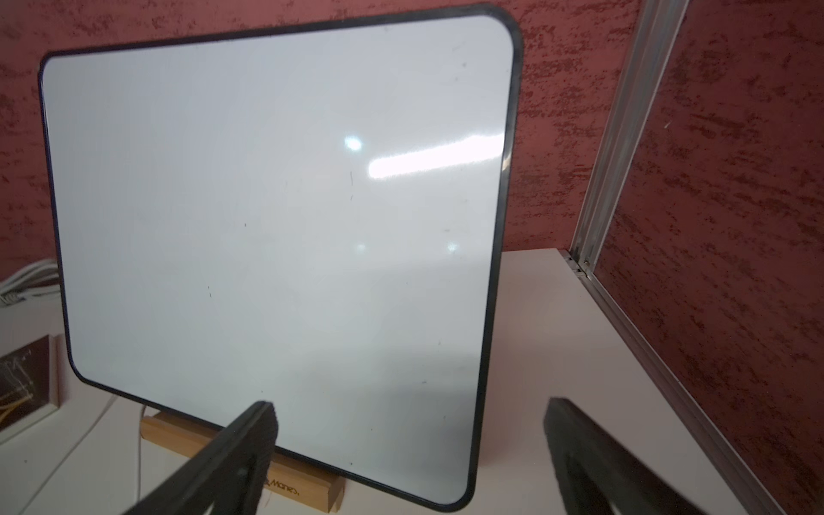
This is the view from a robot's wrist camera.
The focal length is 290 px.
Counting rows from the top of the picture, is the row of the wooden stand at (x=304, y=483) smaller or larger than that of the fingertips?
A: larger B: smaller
A
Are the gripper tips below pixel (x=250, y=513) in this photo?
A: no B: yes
A
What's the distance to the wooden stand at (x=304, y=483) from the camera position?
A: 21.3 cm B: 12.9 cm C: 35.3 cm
A
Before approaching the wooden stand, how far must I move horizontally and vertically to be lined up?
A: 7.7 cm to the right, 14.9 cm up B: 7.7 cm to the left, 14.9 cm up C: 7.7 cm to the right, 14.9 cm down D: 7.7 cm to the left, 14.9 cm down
D
